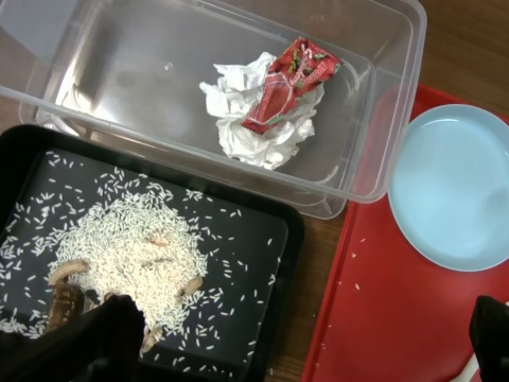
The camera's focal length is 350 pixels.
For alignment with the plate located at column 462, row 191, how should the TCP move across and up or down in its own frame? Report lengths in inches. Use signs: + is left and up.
[-7.1, -4.0]
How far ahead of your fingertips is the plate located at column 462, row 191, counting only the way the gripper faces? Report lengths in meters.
0.284
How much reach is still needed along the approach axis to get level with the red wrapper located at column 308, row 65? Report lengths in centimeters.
30.5
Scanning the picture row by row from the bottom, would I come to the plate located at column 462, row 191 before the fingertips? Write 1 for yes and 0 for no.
0
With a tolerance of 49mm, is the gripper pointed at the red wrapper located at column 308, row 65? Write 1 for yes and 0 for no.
1
